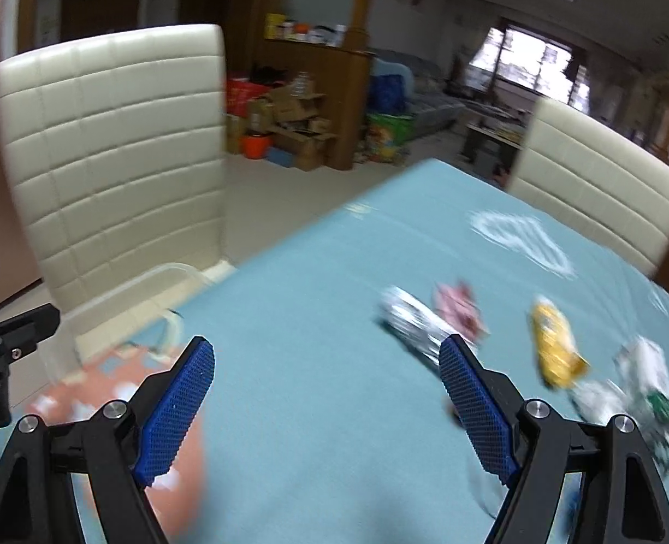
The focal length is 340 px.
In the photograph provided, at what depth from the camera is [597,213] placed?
0.514 meters

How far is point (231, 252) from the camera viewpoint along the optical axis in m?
1.442

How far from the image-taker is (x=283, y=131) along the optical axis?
2.100 m

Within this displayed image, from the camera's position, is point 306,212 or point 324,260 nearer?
point 324,260

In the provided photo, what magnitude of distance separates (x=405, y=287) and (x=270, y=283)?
0.115 m

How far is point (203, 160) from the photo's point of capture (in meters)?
0.538

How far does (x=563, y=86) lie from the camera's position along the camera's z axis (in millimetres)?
3776

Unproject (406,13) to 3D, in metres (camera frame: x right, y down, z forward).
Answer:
(0.957, -3.305, 3.323)

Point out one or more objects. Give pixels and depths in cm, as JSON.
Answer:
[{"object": "tablecloth", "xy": [328, 289], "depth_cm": 27.1}]

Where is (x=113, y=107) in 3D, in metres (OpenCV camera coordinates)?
(-0.324, -0.238, 0.371)

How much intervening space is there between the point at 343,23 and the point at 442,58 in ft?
11.654

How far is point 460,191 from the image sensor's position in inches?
18.84

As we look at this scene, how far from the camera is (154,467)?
2.42 inches

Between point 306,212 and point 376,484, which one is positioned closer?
point 376,484

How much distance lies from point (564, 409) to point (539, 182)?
50.7 centimetres

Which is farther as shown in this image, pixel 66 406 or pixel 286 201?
pixel 286 201

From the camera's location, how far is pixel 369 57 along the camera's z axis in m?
1.827

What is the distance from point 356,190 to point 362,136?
64.1 cm
